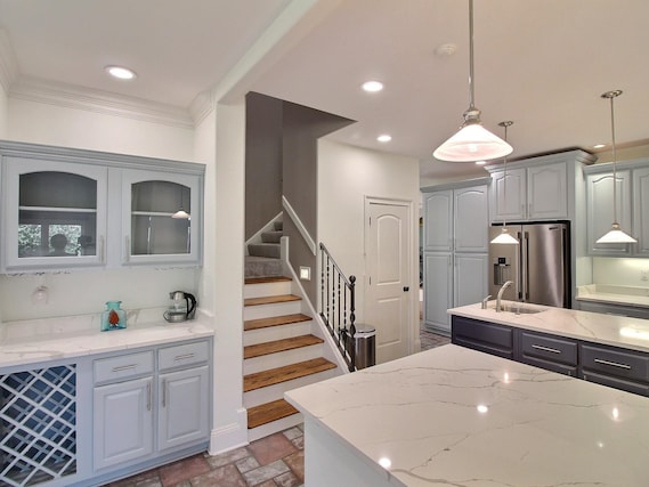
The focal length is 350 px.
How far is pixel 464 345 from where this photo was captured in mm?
3088

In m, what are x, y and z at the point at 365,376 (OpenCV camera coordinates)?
(0.19, 0.64, 1.65)

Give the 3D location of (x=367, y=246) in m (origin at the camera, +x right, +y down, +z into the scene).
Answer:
(0.53, 0.04, 4.25)

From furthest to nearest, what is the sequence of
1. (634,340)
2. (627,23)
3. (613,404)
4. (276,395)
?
(276,395) → (634,340) → (627,23) → (613,404)

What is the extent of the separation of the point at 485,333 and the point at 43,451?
3.20 meters

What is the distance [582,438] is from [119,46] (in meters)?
2.80

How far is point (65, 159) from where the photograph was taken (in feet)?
7.30

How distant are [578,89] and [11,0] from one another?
11.5ft

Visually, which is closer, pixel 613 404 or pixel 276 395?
pixel 613 404

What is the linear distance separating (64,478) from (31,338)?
922 millimetres

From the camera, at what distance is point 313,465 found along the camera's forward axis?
1416 millimetres

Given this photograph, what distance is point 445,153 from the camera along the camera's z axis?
152 centimetres

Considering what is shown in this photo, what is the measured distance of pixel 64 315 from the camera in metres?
2.51

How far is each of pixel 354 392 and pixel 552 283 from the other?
3.72 meters

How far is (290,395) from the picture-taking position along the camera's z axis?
148cm

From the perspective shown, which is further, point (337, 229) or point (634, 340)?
point (337, 229)

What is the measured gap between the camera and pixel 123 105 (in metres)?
2.66

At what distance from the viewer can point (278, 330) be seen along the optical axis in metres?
3.47

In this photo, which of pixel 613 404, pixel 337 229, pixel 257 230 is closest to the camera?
pixel 613 404

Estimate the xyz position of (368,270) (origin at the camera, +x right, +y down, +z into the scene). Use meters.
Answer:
(0.54, 0.34, 4.27)

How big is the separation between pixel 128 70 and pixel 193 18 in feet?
2.58

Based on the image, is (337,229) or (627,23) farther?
(337,229)

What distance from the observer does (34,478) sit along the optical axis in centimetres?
204
